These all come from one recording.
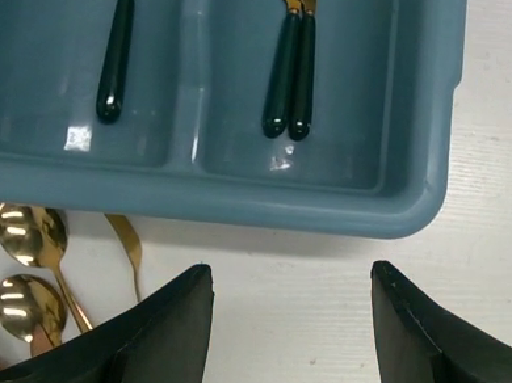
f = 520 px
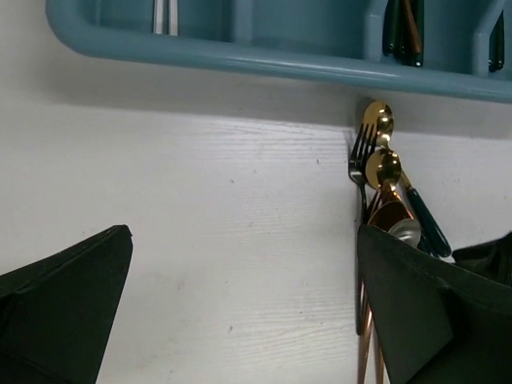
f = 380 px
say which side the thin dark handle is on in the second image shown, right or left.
right
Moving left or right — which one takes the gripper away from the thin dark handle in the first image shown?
right
